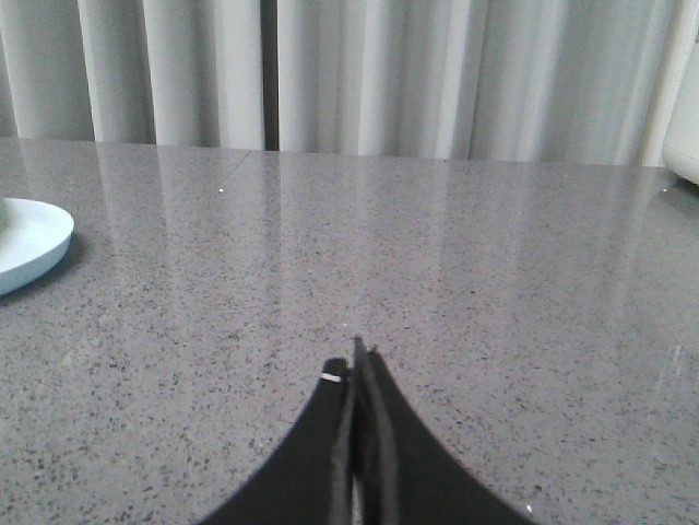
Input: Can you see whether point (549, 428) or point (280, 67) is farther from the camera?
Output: Point (280, 67)
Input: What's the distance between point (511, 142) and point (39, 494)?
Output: 693 millimeters
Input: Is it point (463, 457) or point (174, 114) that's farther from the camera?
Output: Point (174, 114)
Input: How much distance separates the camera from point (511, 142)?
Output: 754 millimeters
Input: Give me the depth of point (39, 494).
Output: 205 millimeters
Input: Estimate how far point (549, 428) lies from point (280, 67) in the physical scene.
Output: 589 millimeters
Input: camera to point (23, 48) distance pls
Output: 716 millimeters
